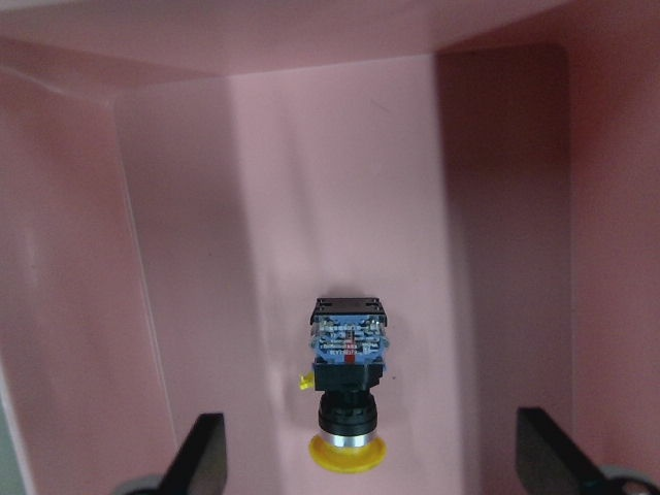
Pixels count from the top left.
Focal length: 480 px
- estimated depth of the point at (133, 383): 0.222 metres
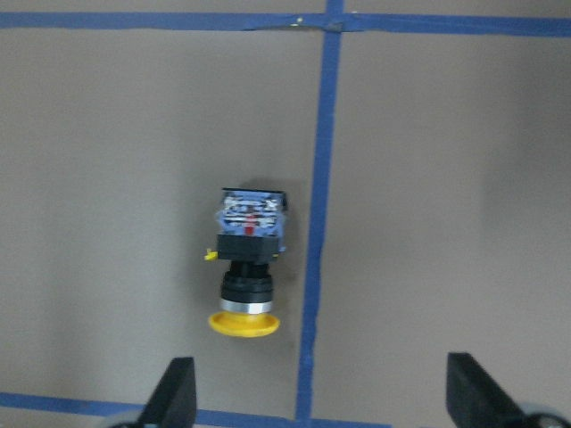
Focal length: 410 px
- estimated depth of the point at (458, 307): 0.241 metres
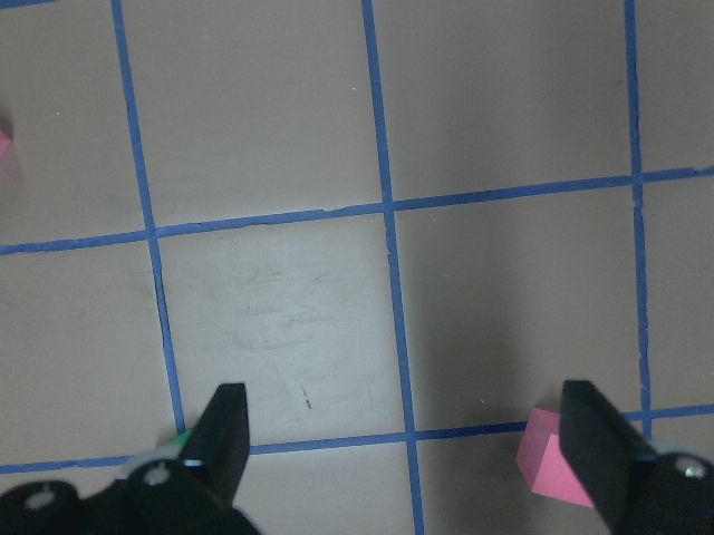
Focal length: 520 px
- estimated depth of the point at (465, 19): 0.481 metres
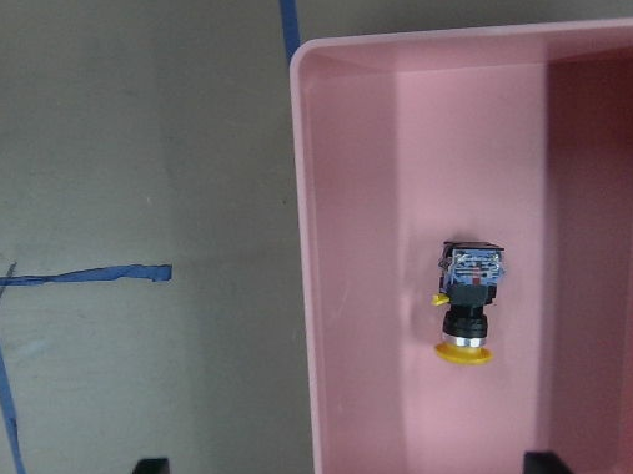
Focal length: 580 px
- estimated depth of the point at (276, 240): 0.393 metres
